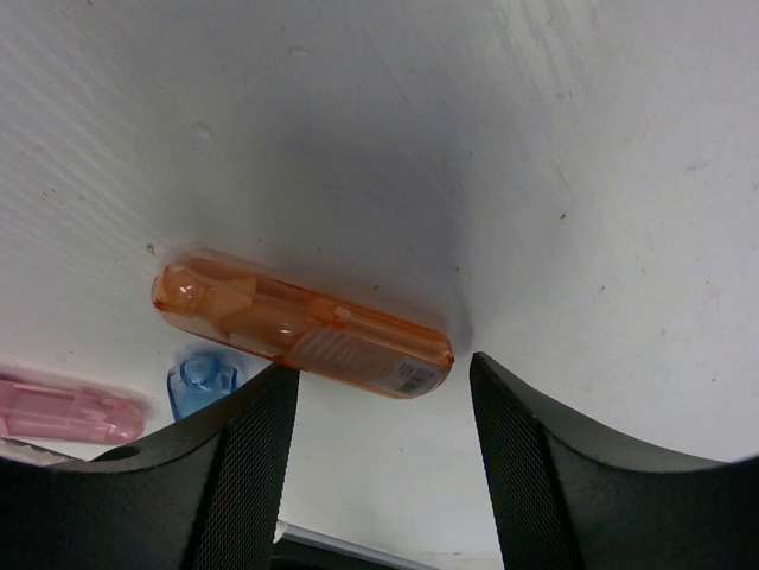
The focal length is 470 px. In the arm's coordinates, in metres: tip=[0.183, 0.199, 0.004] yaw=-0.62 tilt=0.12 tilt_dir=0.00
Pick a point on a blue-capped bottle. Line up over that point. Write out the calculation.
Blue-capped bottle: pixel (204, 379)
Going straight down, the gripper lands at: (384, 348)
Error right in the image: about -0.055 m
Error up in the image: about 0.001 m
Image right, in the arm's axes = (cos(yaw), sin(yaw)) = (cos(-0.62), sin(-0.62)) = (0.814, -0.581)
Image up, in the arm's axes = (-sin(yaw), cos(yaw)) = (0.581, 0.814)
Move = error right * image right + error up * image up = -0.055 * (0.814, -0.581) + 0.001 * (0.581, 0.814) = (-0.044, 0.033) m
Goal = tip + move = (0.183, 0.199) + (-0.044, 0.033) = (0.139, 0.232) m
Distance to move = sqrt((-0.044)^2 + 0.033^2) = 0.055 m
Lined up already (within 0.02 m)? 0.055 >= 0.02, so no
